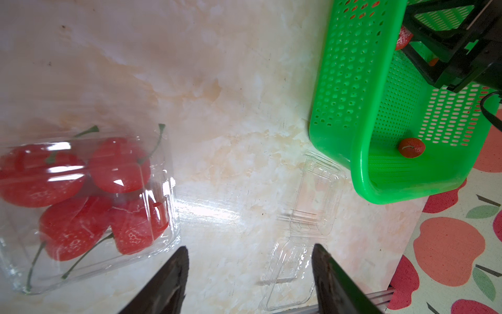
1. How far is the full box @ (89, 200) from where the picture was taken?
12.3 centimeters
2. In the tool frame, what's the up-or-down component of the offset to the full box @ (89, 200) from the tool axis?
Up by 0.5 centimeters
3. left or right of the jaws: the full box @ (89, 200)
Left
